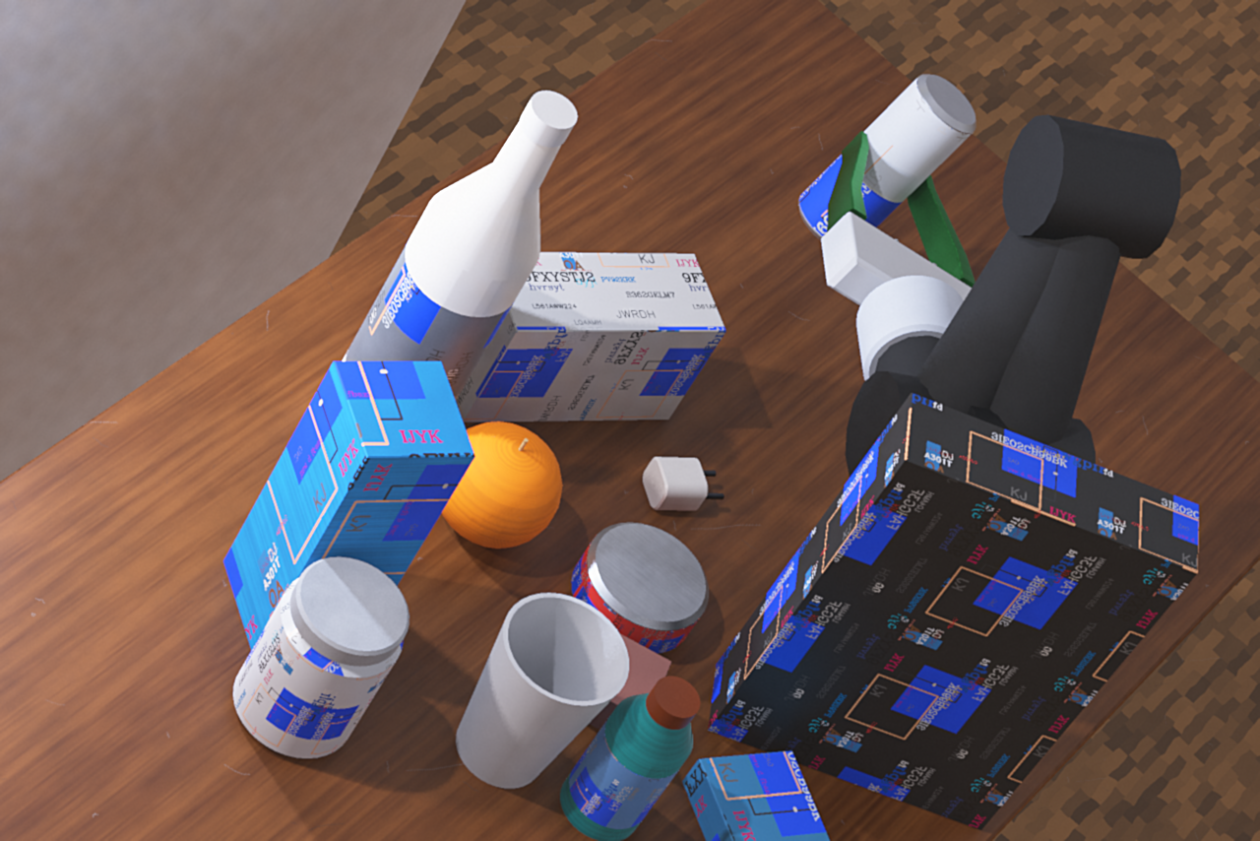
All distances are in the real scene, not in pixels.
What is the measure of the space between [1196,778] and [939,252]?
1.195 m

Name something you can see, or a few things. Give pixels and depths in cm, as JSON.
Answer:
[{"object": "jar", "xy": [322, 658], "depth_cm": 233.4}, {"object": "can", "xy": [643, 584], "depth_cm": 255.7}]

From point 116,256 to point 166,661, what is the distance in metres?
0.683

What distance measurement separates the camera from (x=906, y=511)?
2.383 metres

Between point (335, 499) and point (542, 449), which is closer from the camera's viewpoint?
point (335, 499)

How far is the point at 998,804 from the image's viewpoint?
256.9cm

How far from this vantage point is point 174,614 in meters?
2.435

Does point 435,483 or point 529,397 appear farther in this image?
point 529,397

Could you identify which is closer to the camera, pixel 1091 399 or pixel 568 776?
pixel 568 776

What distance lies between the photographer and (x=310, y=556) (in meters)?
2.368

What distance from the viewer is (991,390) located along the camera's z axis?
250.2 cm

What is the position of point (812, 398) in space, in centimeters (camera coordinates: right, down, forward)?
(12.7, -1.5, 278.0)

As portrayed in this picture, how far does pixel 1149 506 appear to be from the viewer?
2411 millimetres

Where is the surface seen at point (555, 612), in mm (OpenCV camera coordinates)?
(-45, 116, 2427)

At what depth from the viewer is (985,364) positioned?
2.496 metres

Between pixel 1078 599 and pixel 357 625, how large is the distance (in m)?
0.438

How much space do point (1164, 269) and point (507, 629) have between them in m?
1.986

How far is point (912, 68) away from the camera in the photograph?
4286 millimetres
